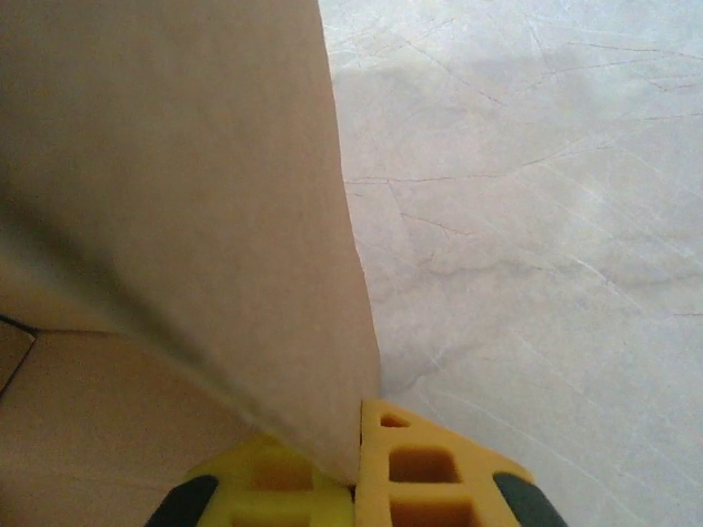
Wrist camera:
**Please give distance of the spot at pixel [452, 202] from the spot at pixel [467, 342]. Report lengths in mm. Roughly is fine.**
Roughly 55 millimeters in a straight line.

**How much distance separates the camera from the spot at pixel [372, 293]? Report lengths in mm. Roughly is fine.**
The camera is 163 millimeters from the spot at pixel [372, 293].

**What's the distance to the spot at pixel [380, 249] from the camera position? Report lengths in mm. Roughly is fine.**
About 170 millimeters from the camera.

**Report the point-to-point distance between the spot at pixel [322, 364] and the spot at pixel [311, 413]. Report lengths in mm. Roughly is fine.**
9 millimeters

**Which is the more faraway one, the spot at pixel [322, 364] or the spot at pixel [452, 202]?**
My answer is the spot at pixel [452, 202].

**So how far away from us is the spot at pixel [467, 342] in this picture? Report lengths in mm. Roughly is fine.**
It's about 149 millimeters away.

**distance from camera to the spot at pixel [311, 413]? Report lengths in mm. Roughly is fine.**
Maybe 60 millimeters.

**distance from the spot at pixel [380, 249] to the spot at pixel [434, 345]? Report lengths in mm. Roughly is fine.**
Approximately 43 millimeters.

